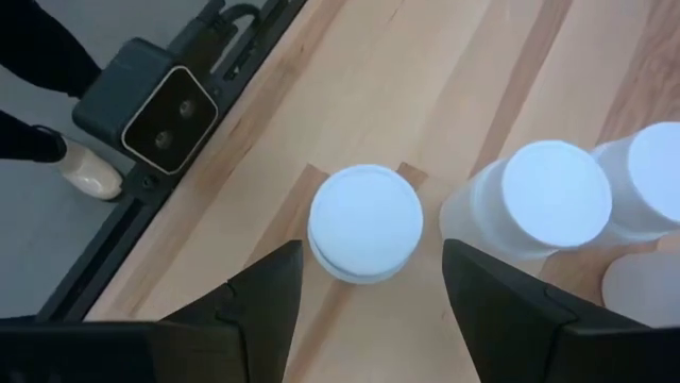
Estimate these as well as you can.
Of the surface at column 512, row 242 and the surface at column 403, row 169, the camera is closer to the surface at column 512, row 242.
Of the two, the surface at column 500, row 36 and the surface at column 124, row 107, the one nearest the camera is the surface at column 124, row 107.
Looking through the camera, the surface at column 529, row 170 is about eleven centimetres away.
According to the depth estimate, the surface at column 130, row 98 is thirteen centimetres from the camera.
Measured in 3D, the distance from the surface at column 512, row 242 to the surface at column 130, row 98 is fifteen centimetres.
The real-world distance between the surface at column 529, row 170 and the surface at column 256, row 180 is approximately thirteen centimetres.
